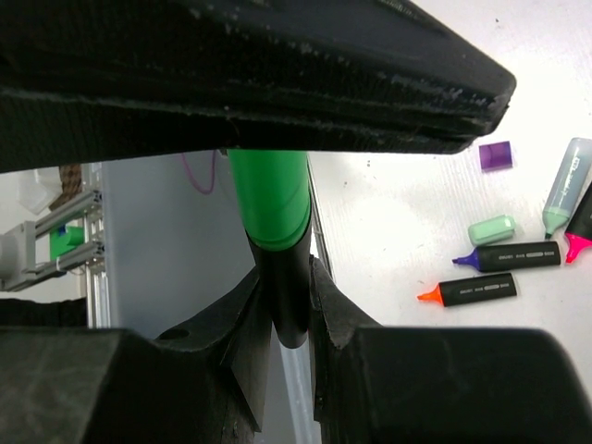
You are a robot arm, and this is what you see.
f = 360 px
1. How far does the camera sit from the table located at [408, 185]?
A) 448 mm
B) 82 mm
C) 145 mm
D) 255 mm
A
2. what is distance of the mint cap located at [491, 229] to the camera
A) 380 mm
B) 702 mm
A
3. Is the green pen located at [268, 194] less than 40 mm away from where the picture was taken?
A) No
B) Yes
A
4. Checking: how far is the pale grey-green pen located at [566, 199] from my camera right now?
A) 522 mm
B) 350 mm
B
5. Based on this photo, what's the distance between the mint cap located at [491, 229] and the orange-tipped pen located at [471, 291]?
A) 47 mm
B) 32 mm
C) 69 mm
C
